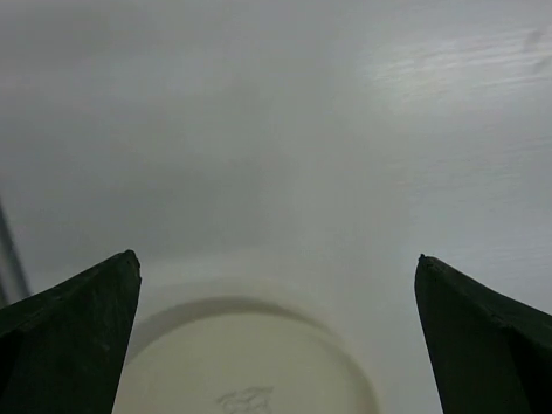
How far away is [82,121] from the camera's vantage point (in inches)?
11.19

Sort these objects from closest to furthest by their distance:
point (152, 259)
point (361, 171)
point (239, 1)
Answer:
point (239, 1)
point (361, 171)
point (152, 259)

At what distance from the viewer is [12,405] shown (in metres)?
0.083

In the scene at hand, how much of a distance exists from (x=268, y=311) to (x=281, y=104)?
0.468 ft

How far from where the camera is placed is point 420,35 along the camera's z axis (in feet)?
0.868

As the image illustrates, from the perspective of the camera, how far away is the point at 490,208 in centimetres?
29.9

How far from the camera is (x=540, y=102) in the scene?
0.910 ft

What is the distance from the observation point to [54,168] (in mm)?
294

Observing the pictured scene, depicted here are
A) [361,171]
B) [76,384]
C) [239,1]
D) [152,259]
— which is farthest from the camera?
[152,259]

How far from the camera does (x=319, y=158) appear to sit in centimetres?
28.5

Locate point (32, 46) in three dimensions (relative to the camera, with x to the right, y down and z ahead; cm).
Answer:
(-14.1, -9.3, 27.2)

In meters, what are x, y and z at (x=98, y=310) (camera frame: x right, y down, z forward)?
(-0.045, 0.026, 0.118)

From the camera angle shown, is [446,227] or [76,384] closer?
[76,384]

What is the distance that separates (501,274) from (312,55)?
198 millimetres

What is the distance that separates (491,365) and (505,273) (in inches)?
9.98

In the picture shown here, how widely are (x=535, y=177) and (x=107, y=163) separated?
0.276 metres

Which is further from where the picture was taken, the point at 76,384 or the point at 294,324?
the point at 294,324

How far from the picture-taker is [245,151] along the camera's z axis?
28.5 centimetres

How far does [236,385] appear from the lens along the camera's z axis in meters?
0.335

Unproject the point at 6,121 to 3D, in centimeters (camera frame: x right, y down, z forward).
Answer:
(-16.3, -5.2, 28.6)

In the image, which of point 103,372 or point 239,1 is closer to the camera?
point 103,372

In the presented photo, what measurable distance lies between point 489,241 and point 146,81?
0.245 metres
